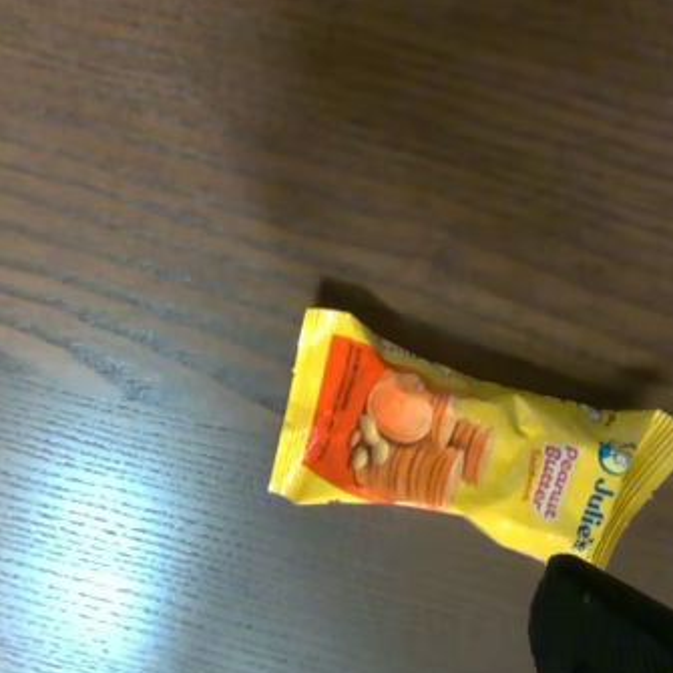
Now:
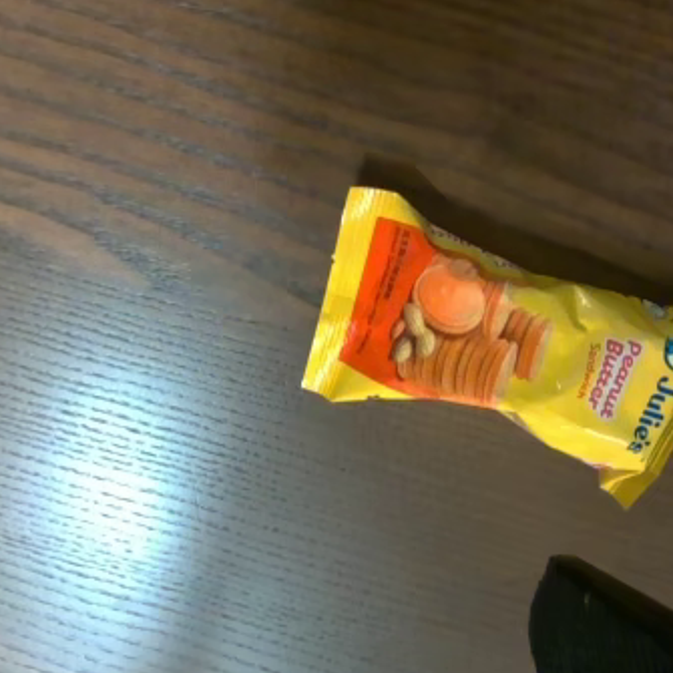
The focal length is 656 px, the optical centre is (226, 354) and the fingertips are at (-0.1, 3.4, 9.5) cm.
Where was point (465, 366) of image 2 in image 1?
[417, 473]
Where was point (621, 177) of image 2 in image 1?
[553, 294]
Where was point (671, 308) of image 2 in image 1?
[606, 412]
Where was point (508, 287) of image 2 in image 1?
[453, 399]
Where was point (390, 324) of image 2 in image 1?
[347, 433]
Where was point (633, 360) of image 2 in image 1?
[571, 464]
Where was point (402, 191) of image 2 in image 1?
[355, 311]
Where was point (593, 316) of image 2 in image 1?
[533, 423]
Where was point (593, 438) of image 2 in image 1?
[540, 537]
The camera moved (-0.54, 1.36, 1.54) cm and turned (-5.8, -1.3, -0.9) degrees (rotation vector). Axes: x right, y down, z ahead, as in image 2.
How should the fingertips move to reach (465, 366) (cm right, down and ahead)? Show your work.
In image 1: (417, 473)
Lens distortion: small
With the camera's turn undone = (417, 473) rotated by (5.8, 1.3, 0.9) degrees = (429, 409)
Disparity in y = 409 − 366 = 43 px
Pixels from centre = 409 − 354 = 55 px
Depth = (focal length × move down − pixels from centre × move ahead) / disparity = (656 × 1.36 − 55 × 1.54) / 43 = (892.16 − 84.7) / 43 = 807.46 / 43 = 18.8 cm
Right of the camera = (x − centre x) × depth / focal length = (465 − 226) × 18.8 / 656 = 6.8 cm
Down from the camera = (y − centre y) × depth / focal length = (366 − 354) × 18.8 / 656 = 0.3 cm
Offset = (right, down, depth) − fingertips = (6.8, 0.3, 18.8) − (-0.1, 3.4, 9.5) = (6.9, -3.1, 9.3) cm
Between the fingers? no
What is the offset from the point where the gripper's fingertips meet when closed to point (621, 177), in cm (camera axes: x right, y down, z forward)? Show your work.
In image 1: (553, 294)
Lens distortion: small
With the camera's turn undone = (553, 294) rotated by (5.8, 1.3, 0.9) degrees = (578, 230)
Disparity in y = 230 − 177 = 53 px
Pixels from centre = 230 − 354 = -124 px
Depth = (focal length × move down − pixels from centre × move ahead) / disparity = (656 × 1.36 − (-124) × 1.54) / 53 = (892.16 − (-190.96)) / 53 = 1083.12 / 53 = 20.4 cm
Right of the camera ≈ 12.5 cm
Down from the camera ≈ -5.6 cm
Offset = (right, down, depth) − fingertips = (12.5, -5.6, 20.4) − (-0.1, 3.4, 9.5) = (12.6, -9.0, 10.9) cm
Between the fingers? no
